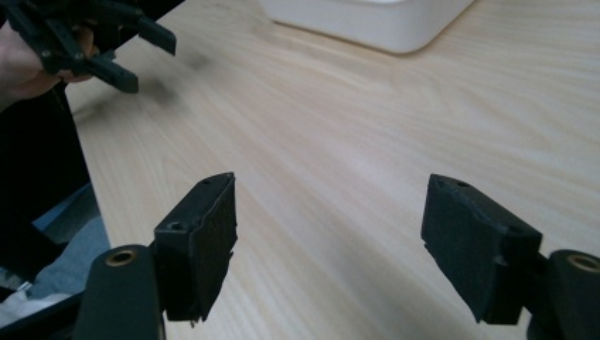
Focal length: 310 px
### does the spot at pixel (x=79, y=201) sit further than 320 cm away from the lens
No

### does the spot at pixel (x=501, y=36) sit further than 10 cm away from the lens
Yes

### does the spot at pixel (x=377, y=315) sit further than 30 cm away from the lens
No

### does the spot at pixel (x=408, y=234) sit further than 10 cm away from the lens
Yes

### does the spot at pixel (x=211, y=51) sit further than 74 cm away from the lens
No

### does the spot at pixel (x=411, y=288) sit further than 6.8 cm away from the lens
Yes

